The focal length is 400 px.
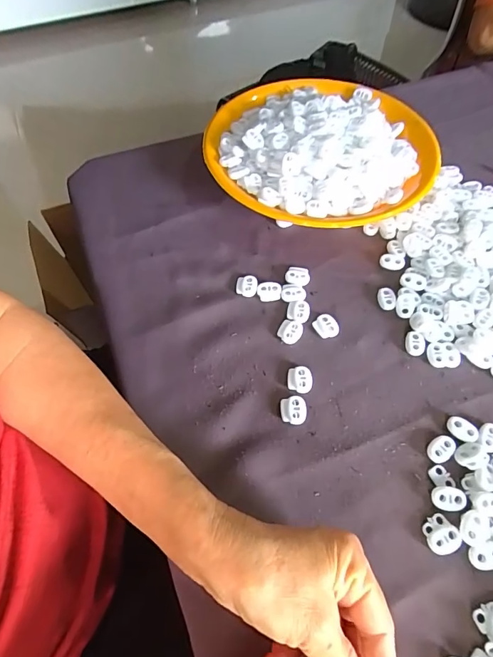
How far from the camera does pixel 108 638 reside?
0.293m

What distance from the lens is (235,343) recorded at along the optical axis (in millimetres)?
340

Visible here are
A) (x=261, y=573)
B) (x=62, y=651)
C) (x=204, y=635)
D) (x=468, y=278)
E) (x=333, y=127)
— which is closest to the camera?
(x=261, y=573)

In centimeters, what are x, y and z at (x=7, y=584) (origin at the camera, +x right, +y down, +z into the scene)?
(-14.8, 15.8, 24.8)

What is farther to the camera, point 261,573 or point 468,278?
point 468,278

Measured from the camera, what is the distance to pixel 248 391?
317 mm

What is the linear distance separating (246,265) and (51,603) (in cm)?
30.0

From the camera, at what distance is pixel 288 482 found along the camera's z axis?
28.0 centimetres

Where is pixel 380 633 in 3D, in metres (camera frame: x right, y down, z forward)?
(0.068, 0.154, 0.200)

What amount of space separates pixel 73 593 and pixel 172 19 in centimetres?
247.8

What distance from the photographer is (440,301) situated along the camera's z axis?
355mm

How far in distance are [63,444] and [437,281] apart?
12.94 inches

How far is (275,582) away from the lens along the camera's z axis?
188mm

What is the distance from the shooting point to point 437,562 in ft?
0.834

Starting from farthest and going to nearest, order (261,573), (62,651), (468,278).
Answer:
(468,278)
(62,651)
(261,573)

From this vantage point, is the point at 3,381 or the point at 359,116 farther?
the point at 359,116

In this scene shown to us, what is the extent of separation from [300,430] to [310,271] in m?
0.154

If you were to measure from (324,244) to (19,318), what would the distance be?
27.8 centimetres

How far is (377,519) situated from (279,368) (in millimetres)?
129

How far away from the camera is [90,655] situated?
28.8cm

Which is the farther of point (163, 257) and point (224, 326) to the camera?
point (163, 257)

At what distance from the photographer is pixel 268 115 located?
1.392 ft

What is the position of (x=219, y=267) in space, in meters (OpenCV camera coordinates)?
(-0.025, -0.058, 0.383)
